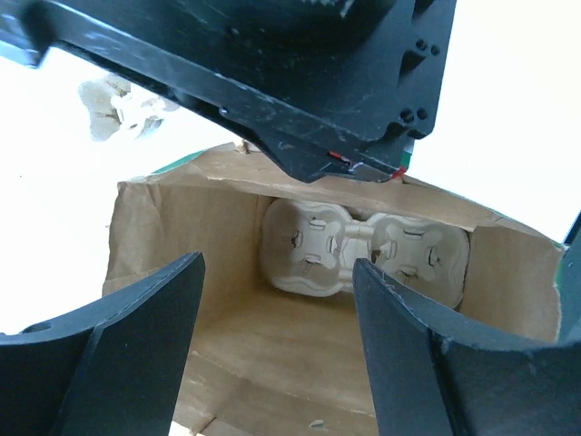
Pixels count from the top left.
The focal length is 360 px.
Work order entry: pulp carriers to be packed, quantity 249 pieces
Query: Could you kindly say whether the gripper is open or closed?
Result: It is open.
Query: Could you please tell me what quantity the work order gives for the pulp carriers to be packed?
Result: The work order gives a quantity of 249 pieces.
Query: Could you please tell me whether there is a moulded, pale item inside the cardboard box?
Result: Yes, a pale moulded item is lying inside the box.
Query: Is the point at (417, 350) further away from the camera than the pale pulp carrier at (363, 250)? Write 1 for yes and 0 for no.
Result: 0
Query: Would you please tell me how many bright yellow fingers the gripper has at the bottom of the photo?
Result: Two gripper fingers are visible there, but they are black rather than bright yellow.
